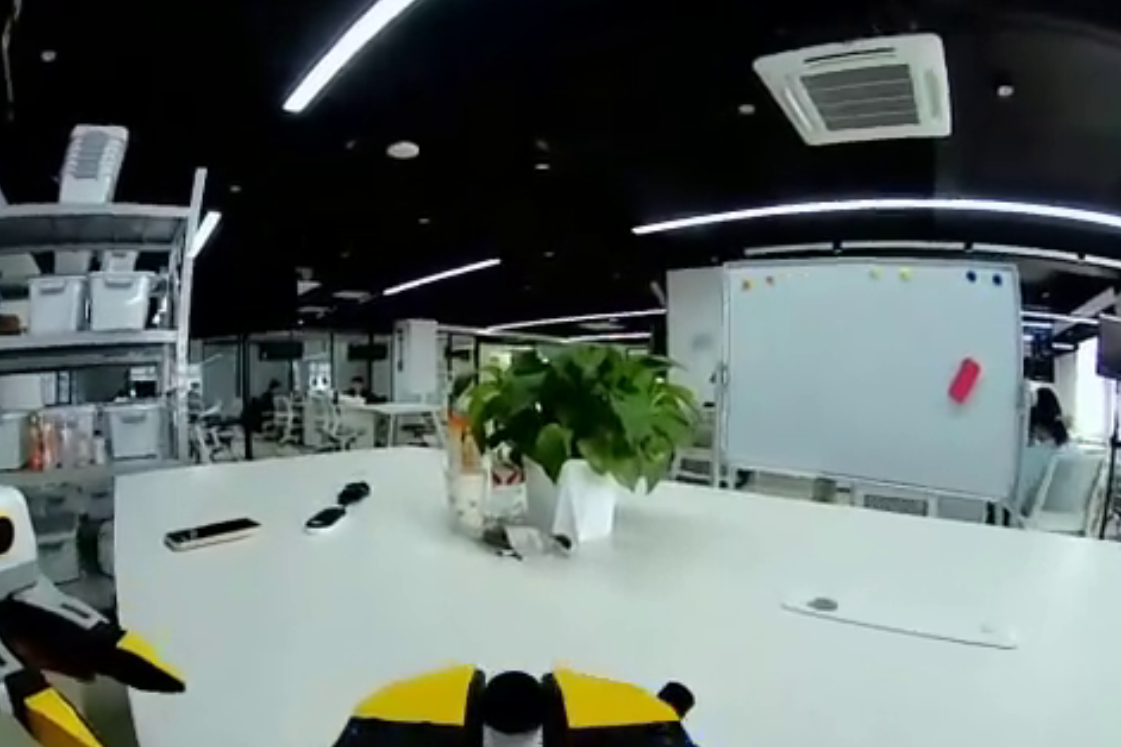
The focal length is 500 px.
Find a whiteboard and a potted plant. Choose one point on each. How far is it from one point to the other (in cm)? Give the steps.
Whiteboard: pixel (846, 350), depth ≈ 106.3 cm
Potted plant: pixel (591, 417), depth ≈ 67.0 cm
Difference across the image ≈ 81.7 cm
Depth difference = 106.3 − 67.0 = 39.3 cm
Distance = √(difference across the image² + depth difference²) = √(81.7² + 39.3²) = 90.7 cm
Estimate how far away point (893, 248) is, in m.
3.391
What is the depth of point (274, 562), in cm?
63.9
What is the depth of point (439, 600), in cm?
53.6
